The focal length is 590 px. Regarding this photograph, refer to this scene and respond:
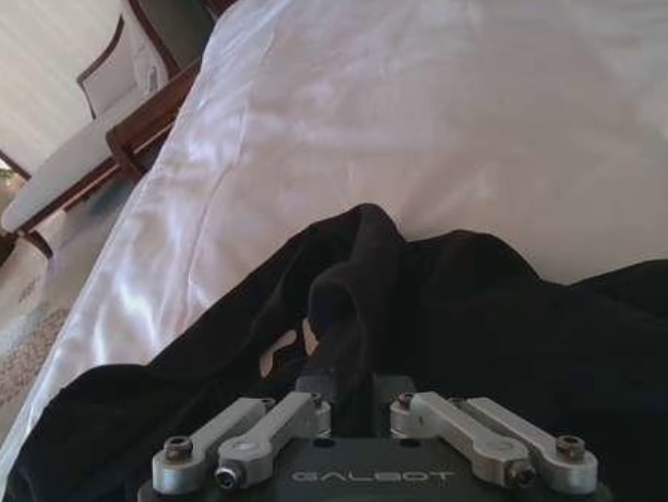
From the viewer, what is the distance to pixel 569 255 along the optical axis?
0.315 m

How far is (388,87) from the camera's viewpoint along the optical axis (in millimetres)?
577

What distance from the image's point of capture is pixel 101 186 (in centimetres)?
410.9

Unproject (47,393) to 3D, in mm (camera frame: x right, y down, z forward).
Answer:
(-309, 153, 623)

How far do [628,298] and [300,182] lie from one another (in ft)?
1.157

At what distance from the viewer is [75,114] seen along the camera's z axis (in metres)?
3.893

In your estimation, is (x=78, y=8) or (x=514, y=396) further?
(x=78, y=8)

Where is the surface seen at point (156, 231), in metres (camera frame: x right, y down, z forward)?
(-0.229, -0.025, 0.753)

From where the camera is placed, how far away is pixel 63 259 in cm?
351.8

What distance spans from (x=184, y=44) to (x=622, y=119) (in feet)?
9.667

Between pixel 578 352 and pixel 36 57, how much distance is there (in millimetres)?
4139

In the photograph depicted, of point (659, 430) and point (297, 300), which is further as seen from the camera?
point (297, 300)

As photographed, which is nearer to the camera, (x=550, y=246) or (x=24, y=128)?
(x=550, y=246)

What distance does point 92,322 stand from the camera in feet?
2.249

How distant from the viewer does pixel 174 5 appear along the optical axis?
2.952m

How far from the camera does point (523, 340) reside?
0.242m

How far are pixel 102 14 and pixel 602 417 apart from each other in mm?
3855
